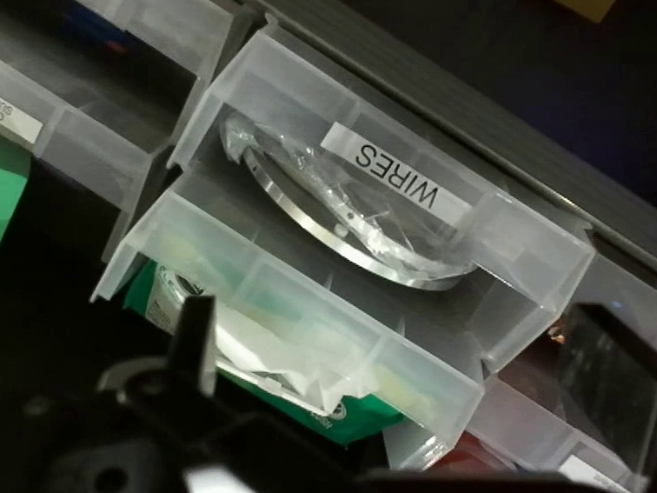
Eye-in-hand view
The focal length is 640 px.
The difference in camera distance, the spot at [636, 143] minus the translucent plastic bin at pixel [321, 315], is thirty centimetres.
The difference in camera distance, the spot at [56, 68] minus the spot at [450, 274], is ten centimetres.
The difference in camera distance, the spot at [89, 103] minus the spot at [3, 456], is thirty-nine centimetres.
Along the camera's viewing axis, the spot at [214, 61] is forty-four centimetres out.
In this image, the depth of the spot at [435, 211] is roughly forty-two centimetres.
